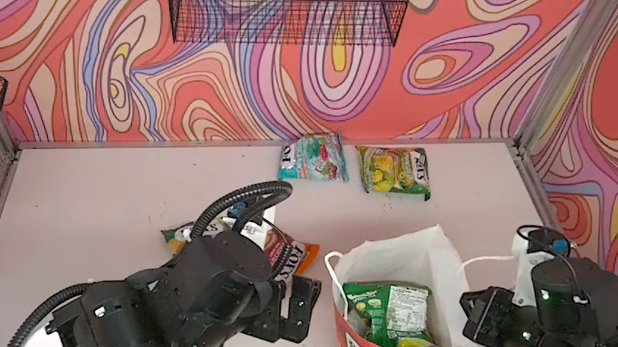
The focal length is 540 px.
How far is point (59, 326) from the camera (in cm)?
42.7
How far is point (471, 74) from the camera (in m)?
1.156
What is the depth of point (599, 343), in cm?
47.0
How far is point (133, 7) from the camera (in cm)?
103.0
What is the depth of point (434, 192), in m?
1.155
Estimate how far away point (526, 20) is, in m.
1.061
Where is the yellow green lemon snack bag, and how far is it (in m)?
(384, 170), 1.146 m
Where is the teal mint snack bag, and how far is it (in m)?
(320, 157), 1.171 m
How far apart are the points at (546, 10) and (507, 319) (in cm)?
72.7
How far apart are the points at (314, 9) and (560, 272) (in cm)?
71.1
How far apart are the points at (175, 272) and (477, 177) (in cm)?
93.1
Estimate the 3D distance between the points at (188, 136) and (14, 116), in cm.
39.2
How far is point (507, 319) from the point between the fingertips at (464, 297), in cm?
11.1
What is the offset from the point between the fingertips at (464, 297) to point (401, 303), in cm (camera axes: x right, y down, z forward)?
-5.2, 2.9, 10.1
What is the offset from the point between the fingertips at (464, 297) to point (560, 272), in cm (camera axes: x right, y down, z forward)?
1.1, -6.0, -19.5
